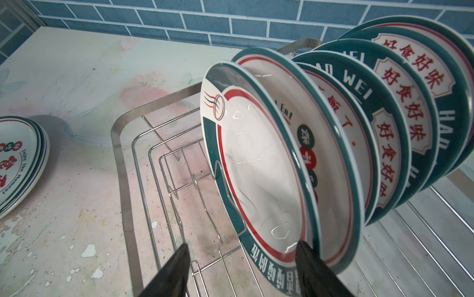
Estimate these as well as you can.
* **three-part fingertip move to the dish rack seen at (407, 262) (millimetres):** 233 right, 140 down, 80 forward
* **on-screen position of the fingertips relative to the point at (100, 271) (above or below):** above
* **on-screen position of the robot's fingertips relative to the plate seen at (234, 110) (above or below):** below
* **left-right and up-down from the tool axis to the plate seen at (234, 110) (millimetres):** 4 left, 51 up
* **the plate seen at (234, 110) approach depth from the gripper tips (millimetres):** 101
